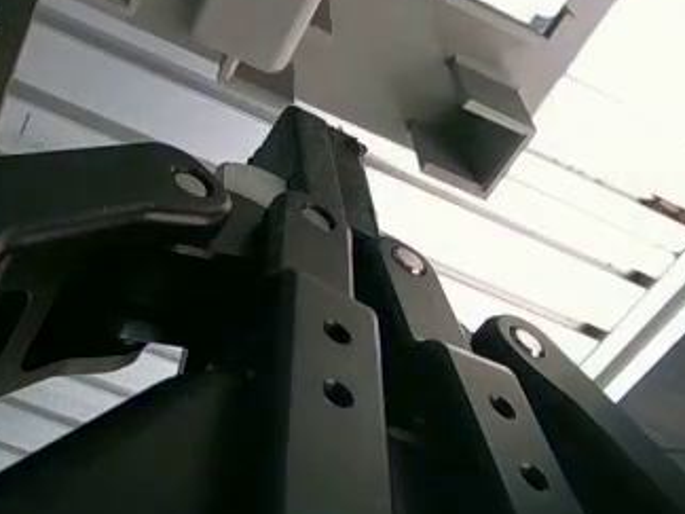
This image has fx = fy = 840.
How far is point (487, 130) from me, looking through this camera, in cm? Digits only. 36.9
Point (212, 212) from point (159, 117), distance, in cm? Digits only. 28.6
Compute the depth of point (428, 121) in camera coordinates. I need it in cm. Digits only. 38.2
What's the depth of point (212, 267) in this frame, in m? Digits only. 0.107
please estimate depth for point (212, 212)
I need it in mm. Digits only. 108
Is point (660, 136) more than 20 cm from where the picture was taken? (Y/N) Y
